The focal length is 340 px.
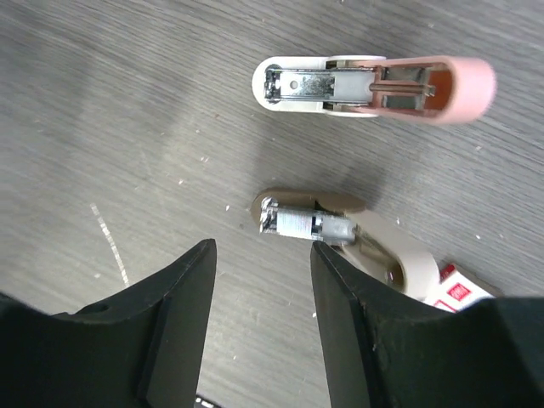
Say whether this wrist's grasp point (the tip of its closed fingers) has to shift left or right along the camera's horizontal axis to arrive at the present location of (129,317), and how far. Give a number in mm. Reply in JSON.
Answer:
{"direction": "left", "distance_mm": 24}

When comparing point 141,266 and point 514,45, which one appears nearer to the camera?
point 514,45

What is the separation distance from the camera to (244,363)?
0.260 metres

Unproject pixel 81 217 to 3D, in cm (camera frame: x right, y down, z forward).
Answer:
(-13.7, 0.7, 24.3)

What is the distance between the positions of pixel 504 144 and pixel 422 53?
0.064 meters

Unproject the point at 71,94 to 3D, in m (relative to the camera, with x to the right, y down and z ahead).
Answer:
(-0.125, -0.072, 0.211)

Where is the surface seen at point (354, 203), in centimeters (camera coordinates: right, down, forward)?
(4.8, -0.2, 18.5)

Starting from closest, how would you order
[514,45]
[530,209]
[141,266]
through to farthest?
[514,45] → [530,209] → [141,266]

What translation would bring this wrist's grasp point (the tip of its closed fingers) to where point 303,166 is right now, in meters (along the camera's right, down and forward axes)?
(0.023, -0.042, 0.046)

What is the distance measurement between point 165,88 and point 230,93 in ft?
0.133

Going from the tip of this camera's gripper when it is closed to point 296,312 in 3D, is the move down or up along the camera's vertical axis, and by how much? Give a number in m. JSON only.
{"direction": "down", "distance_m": 0.055}

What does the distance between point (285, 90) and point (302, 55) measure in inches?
0.83

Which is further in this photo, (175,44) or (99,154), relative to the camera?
(99,154)

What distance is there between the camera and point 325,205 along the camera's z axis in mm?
182

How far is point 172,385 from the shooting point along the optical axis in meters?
0.083

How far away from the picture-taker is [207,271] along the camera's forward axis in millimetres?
130

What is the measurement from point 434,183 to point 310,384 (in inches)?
6.88

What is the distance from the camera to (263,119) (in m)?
0.191

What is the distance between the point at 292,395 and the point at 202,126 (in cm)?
21.5

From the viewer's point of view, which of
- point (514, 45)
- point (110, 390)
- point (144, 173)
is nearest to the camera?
point (110, 390)

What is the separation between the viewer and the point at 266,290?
0.232 metres

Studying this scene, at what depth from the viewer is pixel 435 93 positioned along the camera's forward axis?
0.112 meters

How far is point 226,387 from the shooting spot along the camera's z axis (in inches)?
10.76

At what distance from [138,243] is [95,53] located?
0.126 meters

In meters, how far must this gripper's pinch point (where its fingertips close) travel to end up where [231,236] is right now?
0.076

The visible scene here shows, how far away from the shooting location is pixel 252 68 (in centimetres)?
18.3
